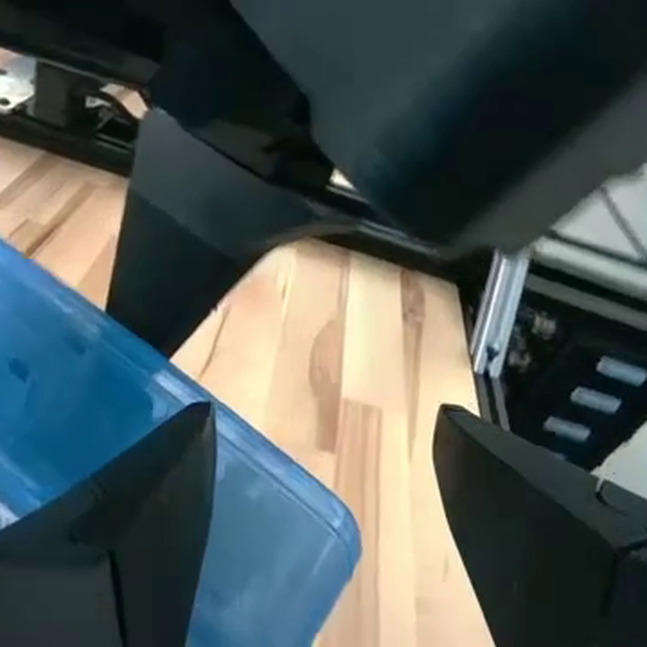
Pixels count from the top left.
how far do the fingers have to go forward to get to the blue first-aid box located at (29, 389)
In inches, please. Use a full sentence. The gripper's remaining advance to be level with the blue first-aid box located at (29, 389) is 0.7 inches.
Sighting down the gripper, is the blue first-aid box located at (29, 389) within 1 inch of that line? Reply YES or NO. NO.
